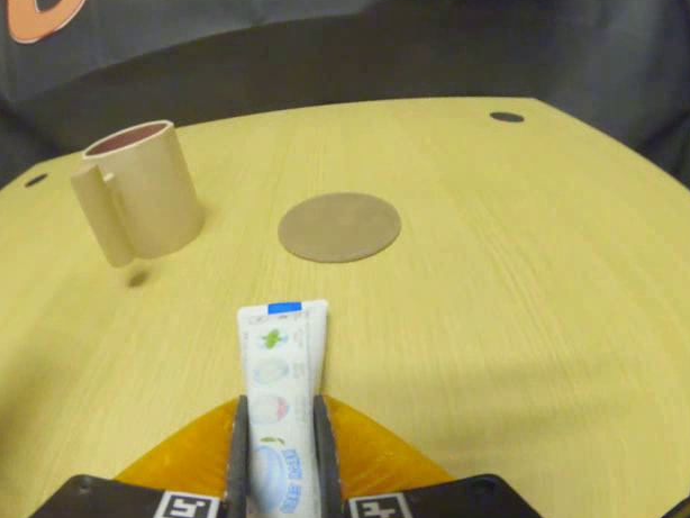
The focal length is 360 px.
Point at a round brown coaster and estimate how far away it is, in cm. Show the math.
Position in the image: (338, 227)
Opposite edges: (279, 227), (400, 227)
Apparent size = 400 - 279 = 121 px
True size ≈ 9.6 cm
Distance = focal length · true size / apparent size = 360 · 9.6 / 121 = 28.6 cm
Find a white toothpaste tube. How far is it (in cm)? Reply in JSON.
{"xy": [279, 328], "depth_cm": 16.6}
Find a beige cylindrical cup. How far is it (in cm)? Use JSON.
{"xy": [134, 188], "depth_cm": 24.4}
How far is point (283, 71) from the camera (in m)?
0.567
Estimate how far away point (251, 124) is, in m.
0.579
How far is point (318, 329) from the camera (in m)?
0.170
